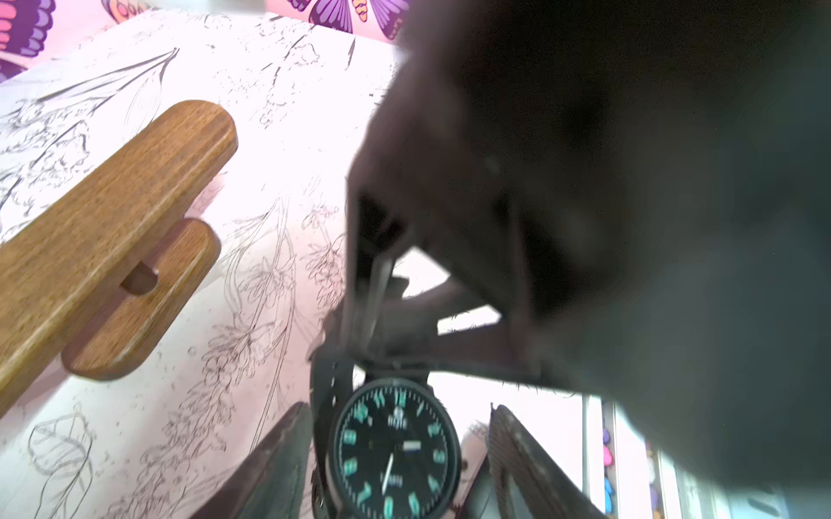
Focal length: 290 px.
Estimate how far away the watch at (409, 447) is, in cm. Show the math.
Actual span ≈ 4.0 cm
Opposite edges: (327, 447), (460, 447)
Span in the image = 460 − 327 = 133 px
Depth = focal length × actual span ÷ span in the image = 290 × 4.0 ÷ 133 = 8.7 cm
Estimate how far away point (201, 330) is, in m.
0.23
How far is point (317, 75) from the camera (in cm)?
41.5
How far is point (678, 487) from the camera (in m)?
0.20
